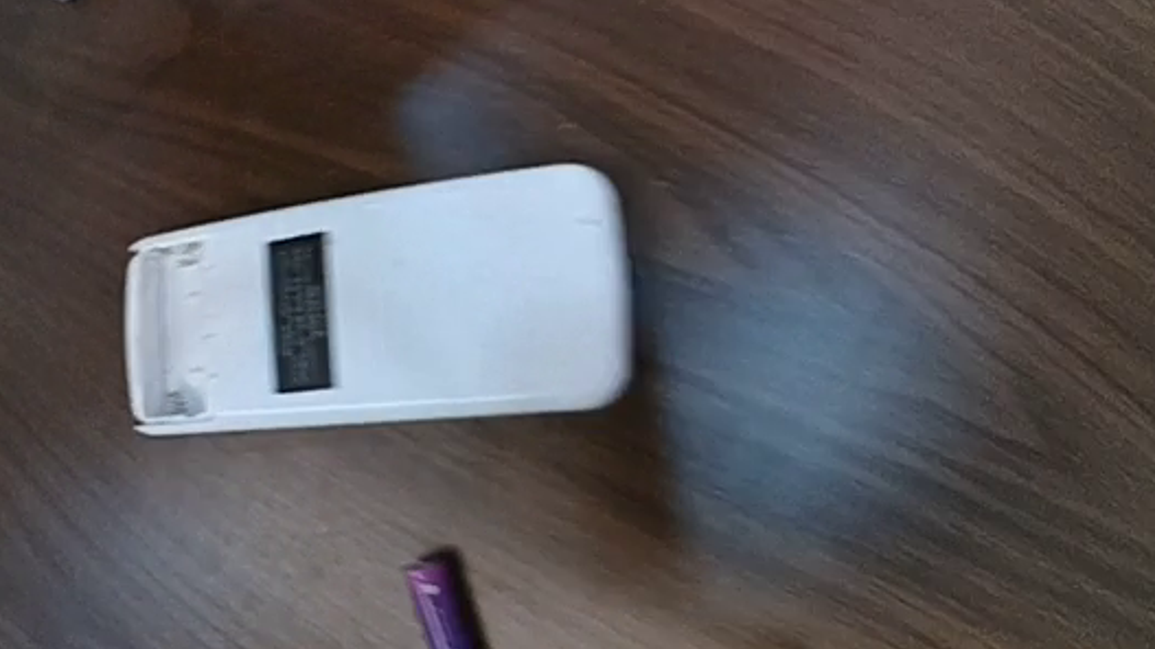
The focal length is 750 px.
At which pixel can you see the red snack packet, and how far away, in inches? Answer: Not visible.
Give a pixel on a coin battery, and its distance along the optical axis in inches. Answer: Not in view.
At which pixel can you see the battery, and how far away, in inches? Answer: (452,639), 7 inches
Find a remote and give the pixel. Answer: (384,297)
